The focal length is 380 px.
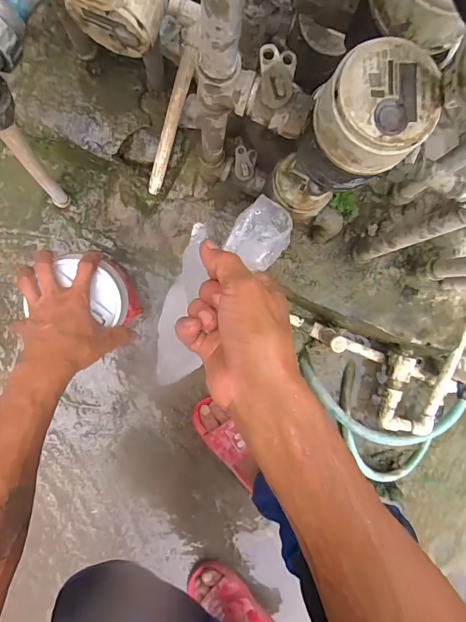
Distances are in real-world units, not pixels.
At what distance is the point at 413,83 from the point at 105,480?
2.418ft

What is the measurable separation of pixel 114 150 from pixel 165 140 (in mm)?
86

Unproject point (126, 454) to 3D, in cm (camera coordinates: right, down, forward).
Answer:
(-19.9, 26.7, 70.3)

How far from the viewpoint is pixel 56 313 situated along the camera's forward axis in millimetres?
402

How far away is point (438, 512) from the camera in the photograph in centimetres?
94.8

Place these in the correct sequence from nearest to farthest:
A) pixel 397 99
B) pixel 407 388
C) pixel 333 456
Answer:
1. pixel 333 456
2. pixel 397 99
3. pixel 407 388

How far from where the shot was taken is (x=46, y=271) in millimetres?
422

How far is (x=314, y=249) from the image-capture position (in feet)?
2.117

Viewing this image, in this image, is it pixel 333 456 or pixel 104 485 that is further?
pixel 104 485

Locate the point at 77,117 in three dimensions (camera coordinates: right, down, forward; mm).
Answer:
(-242, -301, 588)

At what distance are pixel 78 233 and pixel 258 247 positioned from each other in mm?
472

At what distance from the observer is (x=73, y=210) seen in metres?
0.638

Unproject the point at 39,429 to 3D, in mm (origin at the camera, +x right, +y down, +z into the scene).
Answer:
(-171, 105, 333)

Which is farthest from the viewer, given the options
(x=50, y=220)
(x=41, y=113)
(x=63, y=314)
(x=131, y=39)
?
(x=50, y=220)

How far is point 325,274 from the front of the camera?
648 millimetres

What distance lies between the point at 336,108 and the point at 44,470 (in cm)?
71.8

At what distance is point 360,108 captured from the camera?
0.259 meters

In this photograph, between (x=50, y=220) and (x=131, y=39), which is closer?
(x=131, y=39)

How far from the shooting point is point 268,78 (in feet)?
0.972

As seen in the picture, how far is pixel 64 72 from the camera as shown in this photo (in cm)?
57.5

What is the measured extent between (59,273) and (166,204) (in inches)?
9.38

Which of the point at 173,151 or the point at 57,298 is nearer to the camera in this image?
the point at 57,298

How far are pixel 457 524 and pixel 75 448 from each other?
950 mm
